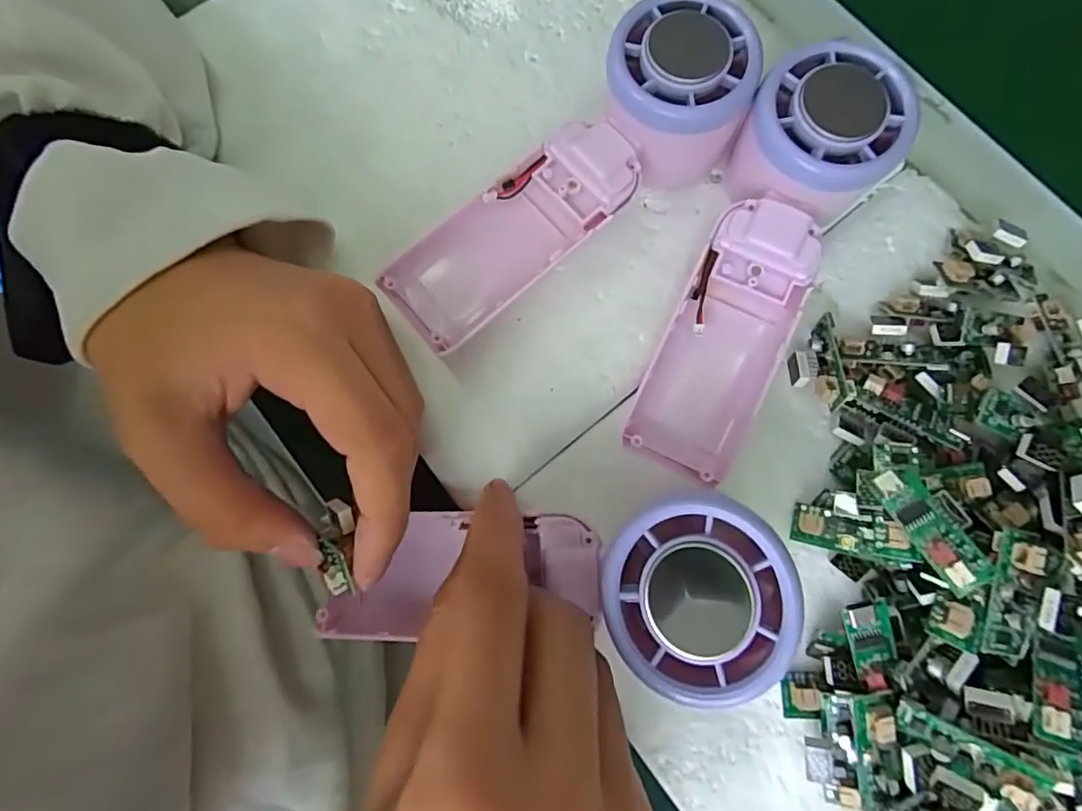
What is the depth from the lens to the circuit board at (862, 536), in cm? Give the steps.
Edge pixels: (790, 528), (919, 557)
True size parallel to the image plane ≈ 4.7 cm
Size in pixels = √((919 − 790)² + (557 − 528)²) = 132 px
Focal length ≈ 560 px
Distance = focal length × true size ÷ size in pixels = 560 × 4.7 ÷ 132 = 19.9 cm
